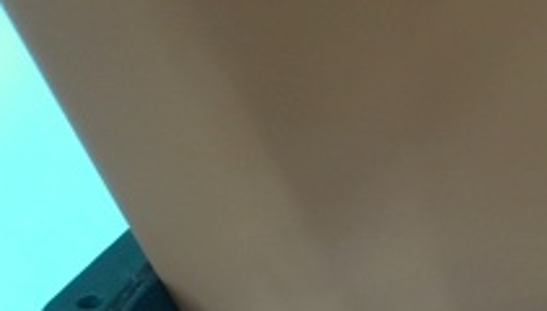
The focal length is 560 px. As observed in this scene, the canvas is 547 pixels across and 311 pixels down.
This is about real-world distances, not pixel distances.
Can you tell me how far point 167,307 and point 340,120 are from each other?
43 millimetres

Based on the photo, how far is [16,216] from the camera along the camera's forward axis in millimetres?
210

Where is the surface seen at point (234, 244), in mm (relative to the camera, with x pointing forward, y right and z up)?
(66, -4, -10)

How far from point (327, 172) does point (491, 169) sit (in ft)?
0.052

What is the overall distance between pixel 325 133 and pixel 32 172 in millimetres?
191

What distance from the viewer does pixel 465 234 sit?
5.8cm

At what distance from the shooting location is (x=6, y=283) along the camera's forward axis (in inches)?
7.75

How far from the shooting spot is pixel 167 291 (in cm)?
7.9

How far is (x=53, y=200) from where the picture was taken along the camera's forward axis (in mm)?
212

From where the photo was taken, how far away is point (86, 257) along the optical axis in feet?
0.647

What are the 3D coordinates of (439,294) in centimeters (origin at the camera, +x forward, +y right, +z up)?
(6.7, 2.1, -1.7)

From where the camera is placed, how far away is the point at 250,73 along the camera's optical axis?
0.155 feet

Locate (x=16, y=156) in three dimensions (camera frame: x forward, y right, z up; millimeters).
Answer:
(225, -92, -1)

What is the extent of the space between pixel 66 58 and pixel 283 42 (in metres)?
0.020

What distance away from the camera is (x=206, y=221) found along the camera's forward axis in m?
0.064

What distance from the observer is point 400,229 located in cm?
6.0

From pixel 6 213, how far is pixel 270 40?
19.3 cm
